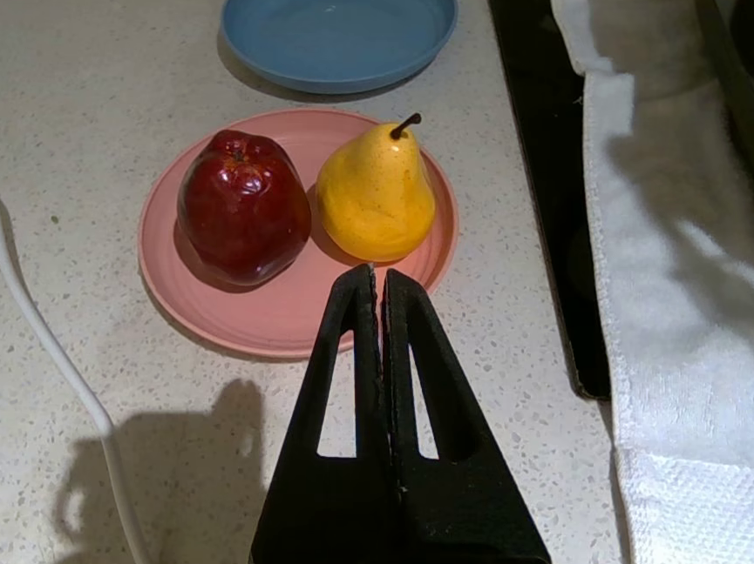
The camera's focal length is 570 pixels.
Which appears later when sweeping across the photo from right to left, the yellow pear or the dark red apple?
The dark red apple
If the camera turned away from the dark red apple by mistake, from which edge of the view would the dark red apple leave, right or left?
Left
After spinning the image a full circle, would the white cloth at (x=738, y=330) lie left or right of centre?
Right
